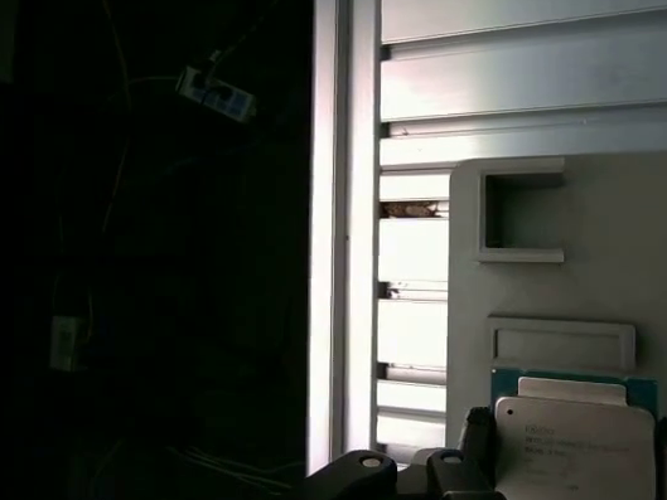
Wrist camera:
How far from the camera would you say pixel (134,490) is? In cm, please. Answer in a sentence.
The distance between the lens and pixel (134,490) is 127.6 centimetres.
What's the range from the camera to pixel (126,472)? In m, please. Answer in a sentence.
From the viewpoint of this photo, pixel (126,472) is 1.286 metres away.
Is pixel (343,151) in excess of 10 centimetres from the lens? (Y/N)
Y
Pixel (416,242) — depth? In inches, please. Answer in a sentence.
From the viewpoint of this photo, pixel (416,242) is 8.3 inches away.
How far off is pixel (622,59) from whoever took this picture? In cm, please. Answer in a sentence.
The z-distance from the camera to pixel (622,59) is 18.4 centimetres.
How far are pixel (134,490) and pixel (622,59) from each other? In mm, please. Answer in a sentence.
The straight-line distance between pixel (134,490) and pixel (622,59) is 1424 millimetres.
